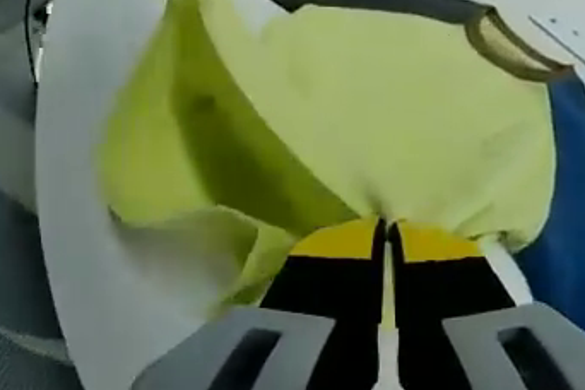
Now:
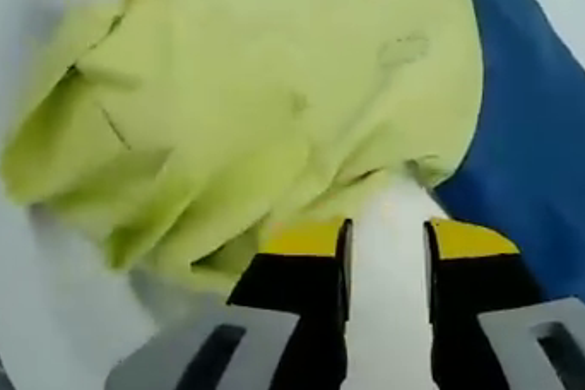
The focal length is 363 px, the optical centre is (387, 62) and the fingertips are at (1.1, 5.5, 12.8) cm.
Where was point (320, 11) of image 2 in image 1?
[437, 104]
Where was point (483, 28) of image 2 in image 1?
[557, 136]
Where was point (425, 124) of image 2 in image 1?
[512, 209]
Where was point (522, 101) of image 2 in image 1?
[580, 199]
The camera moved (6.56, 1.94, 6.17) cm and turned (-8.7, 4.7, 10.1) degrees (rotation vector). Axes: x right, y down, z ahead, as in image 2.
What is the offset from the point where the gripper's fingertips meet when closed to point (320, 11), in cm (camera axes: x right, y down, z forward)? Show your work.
In image 1: (437, 104)
Lens distortion: small
Corrected for the turn = (437, 104) rotated by (8.7, -4.7, -10.1) degrees = (409, 42)
Parallax in x = 409 - 320 = 89 px
Pixels from centre = 409 - 387 = 22 px
Depth = (focal length * move right - pixels from centre * move ahead) / parallax = (363 * 6.56 - 22 * 6.17) / 89 = (2381.28 - 135.74) / 89 = 2245.54 / 89 = 25.2 cm
Right of the camera ≈ -4.7 cm
Down from the camera ≈ -3.7 cm
From the fingertips = (right, down, depth) - fingertips = (-4.7, -3.7, 25.2) - (1.1, 5.5, 12.8) = (-5.8, -9.2, 12.4) cm
Would closing now pinch that exact spot? no
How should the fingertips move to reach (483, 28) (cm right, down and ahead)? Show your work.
In image 1: (557, 136)
Lens distortion: too large to triangulate
Depth by eye ≈ 24.9 cm
Right of the camera ≈ 6.8 cm
Down from the camera ≈ -2.4 cm
From the fingertips = (right, down, depth) - fingertips = (6.8, -2.4, 24.9) - (1.1, 5.5, 12.8) = (5.7, -7.9, 12.1) cm
Would closing now pinch that exact spot? no
